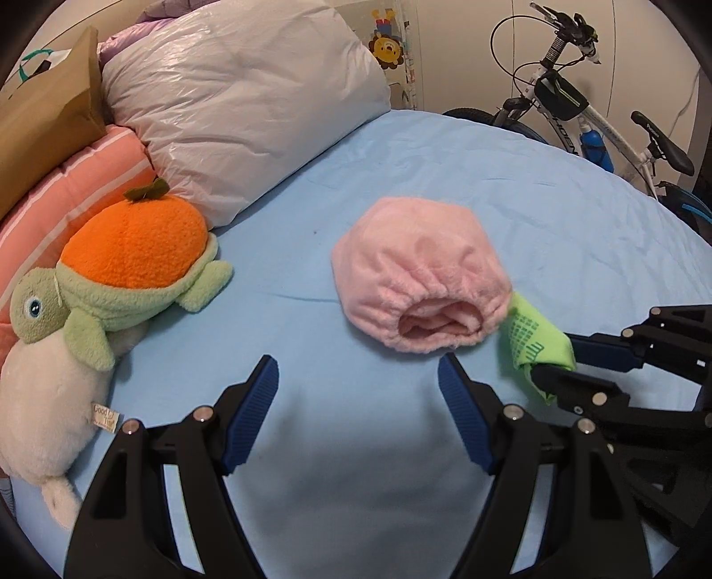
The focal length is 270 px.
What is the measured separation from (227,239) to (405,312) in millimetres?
223

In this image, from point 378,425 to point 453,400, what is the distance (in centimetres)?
6.1

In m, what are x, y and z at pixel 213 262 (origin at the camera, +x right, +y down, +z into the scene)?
(-0.132, -0.024, 0.226)

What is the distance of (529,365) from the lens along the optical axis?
0.410ft

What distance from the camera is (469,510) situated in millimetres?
102

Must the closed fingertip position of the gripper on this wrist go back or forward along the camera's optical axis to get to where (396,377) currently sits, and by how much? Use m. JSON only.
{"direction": "forward", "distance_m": 0.029}

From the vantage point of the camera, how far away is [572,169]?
307 millimetres

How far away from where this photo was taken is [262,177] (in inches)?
11.18

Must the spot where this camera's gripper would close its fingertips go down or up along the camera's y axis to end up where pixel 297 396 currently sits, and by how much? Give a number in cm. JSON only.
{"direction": "down", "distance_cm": 3.1}

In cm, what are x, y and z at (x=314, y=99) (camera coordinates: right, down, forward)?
(-5.7, -24.9, 29.4)

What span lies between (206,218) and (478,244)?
262 mm

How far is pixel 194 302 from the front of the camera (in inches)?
8.04

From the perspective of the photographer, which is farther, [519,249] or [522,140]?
[522,140]

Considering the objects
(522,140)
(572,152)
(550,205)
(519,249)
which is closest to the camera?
(519,249)

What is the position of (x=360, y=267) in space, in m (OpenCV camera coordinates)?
(0.001, -0.012, 0.150)

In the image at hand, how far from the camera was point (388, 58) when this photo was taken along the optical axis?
83.1 cm

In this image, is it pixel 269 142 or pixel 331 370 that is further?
pixel 269 142

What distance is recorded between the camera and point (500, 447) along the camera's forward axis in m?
0.063

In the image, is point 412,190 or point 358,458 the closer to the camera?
point 358,458

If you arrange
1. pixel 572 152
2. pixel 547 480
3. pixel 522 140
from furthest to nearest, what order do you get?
pixel 572 152, pixel 522 140, pixel 547 480

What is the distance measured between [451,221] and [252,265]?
174 millimetres

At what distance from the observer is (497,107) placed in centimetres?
80.9

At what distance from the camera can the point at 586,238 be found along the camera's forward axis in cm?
21.3

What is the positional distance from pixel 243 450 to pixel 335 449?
0.078m

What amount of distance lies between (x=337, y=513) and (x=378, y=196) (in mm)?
285

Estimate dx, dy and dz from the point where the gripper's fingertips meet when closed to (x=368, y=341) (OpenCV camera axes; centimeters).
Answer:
(0.7, -0.1, 4.7)

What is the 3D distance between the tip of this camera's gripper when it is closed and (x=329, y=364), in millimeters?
45
